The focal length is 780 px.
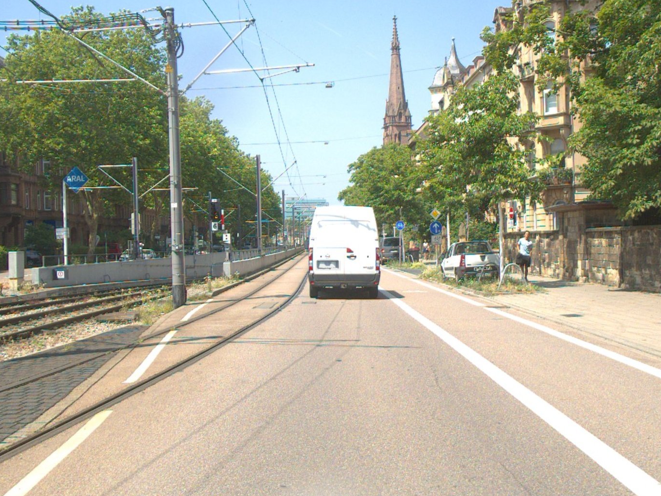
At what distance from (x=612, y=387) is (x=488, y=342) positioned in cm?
399

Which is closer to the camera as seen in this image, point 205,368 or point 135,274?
point 205,368

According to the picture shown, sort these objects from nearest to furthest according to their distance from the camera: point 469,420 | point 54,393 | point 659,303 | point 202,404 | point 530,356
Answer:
point 469,420 → point 202,404 → point 54,393 → point 530,356 → point 659,303

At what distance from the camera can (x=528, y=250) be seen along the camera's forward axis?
27984mm

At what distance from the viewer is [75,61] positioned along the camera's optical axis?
2334 inches

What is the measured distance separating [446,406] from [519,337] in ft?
19.9

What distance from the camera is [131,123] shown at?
63.9 metres

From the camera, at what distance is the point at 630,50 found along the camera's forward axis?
67.4 ft

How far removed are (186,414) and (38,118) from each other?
59.2 m

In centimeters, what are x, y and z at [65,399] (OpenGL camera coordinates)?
(-263, -143, -780)

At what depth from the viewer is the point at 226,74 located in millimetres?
20656

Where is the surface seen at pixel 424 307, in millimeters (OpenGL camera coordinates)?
(2340, -1403, -19475)

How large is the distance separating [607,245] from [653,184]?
4.84 m

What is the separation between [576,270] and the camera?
27.4 m

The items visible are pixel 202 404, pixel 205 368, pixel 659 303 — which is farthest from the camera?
pixel 659 303

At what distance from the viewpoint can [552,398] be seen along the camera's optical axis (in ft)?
25.3

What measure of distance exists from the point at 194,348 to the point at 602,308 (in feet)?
33.4

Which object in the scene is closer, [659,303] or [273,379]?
[273,379]

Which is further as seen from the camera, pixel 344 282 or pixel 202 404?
pixel 344 282

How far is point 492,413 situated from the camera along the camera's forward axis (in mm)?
7100

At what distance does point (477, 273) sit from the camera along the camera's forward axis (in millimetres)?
27072

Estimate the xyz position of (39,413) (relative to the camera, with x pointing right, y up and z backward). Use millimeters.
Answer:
(-2609, -1414, -7070)

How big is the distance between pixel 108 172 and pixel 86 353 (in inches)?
2051
